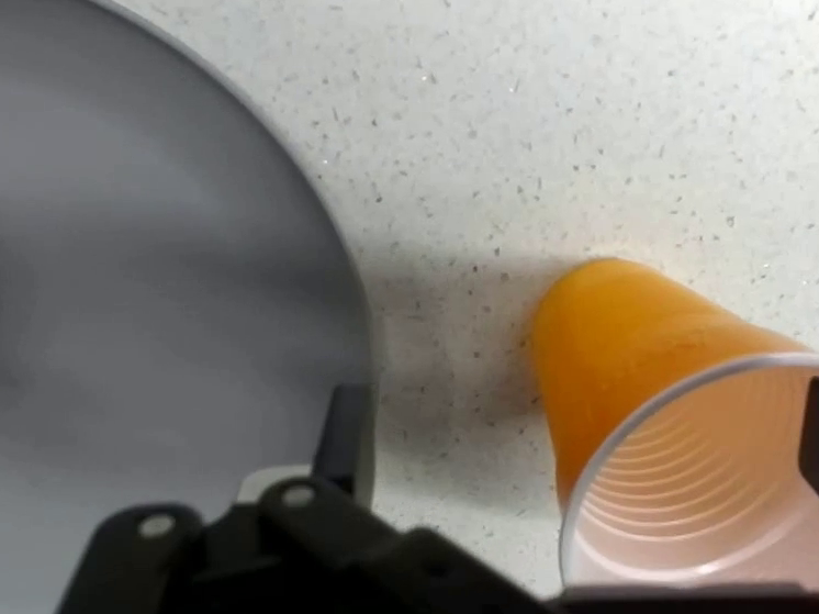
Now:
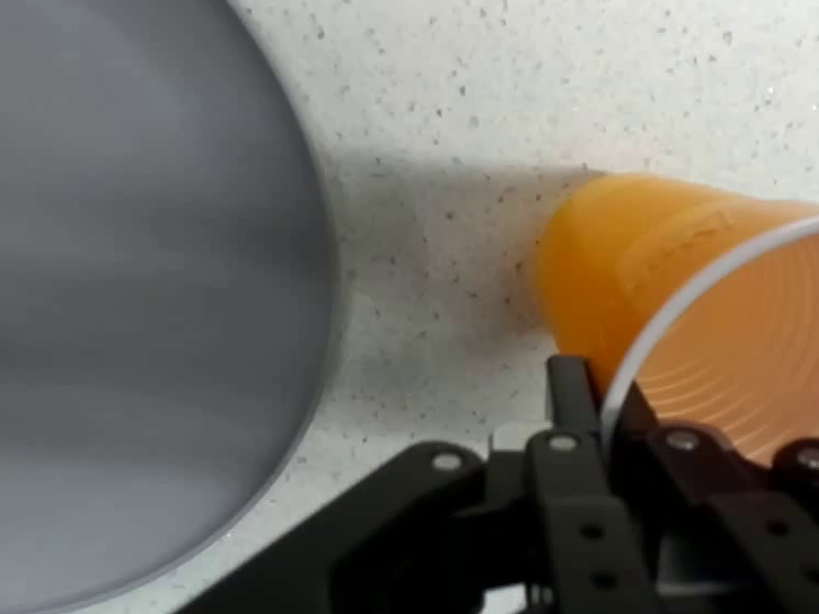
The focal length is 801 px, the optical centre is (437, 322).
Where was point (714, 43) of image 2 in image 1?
[718, 225]
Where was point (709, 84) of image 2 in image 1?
[712, 258]
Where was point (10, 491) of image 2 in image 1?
[58, 572]
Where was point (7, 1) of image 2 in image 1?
[115, 160]
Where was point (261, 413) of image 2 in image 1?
hidden
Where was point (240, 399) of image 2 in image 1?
hidden
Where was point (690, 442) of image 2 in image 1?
on the gripper
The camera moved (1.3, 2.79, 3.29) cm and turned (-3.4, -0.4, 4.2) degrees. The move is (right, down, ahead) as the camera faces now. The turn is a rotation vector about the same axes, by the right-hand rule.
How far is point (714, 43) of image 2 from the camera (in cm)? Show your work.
Match in image 1: (718, 225)
Lens distortion: small
Corrected for the turn = (718, 225) rotated by (3.4, 0.4, -4.2) degrees = (717, 155)
Disparity in y = 155 - 43 = 112 px
Pixels from centre = 155 - 322 = -167 px
Depth = (focal length · move down - pixels from centre · move ahead) / disparity = (801 · 2.79 - (-167) · 3.29) / 112 = (2234.79 - (-549.43)) / 112 = 2784.22 / 112 = 24.9 cm
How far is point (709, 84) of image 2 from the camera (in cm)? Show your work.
Match in image 1: (712, 258)
Lens distortion: small
Corrected for the turn = (712, 258) rotated by (3.4, 0.4, -4.2) degrees = (713, 189)
Disparity in y = 189 - 84 = 105 px
Pixels from centre = 189 - 322 = -133 px
Depth = (focal length · move down - pixels from centre · move ahead) / disparity = (801 · 2.79 - (-133) · 3.29) / 105 = (2234.79 - (-437.57)) / 105 = 2672.36 / 105 = 25.5 cm
